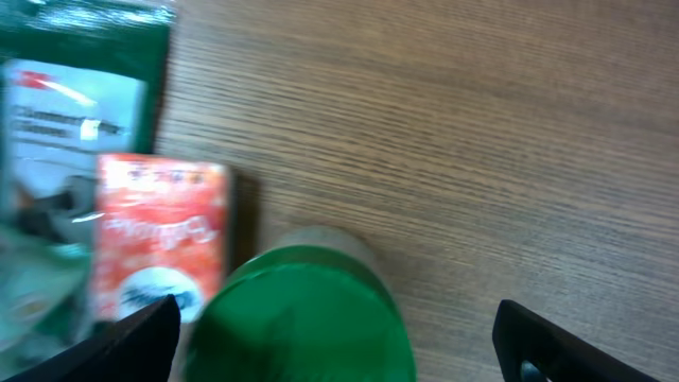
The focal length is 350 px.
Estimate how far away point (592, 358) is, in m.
0.063
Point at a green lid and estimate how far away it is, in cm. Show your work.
Pixel: (300, 323)
Edge pixels: (204, 313), (398, 313)
Span in pixels = 398 - 204 = 194 px
Physical span ≈ 5.3 cm
Distance from the camera = focal length * physical span / span in pixels = 350 * 5.3 / 194 = 9.6 cm
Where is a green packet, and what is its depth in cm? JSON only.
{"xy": [83, 47], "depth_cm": 17.0}
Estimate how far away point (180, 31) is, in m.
0.175
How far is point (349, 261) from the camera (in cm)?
10.8
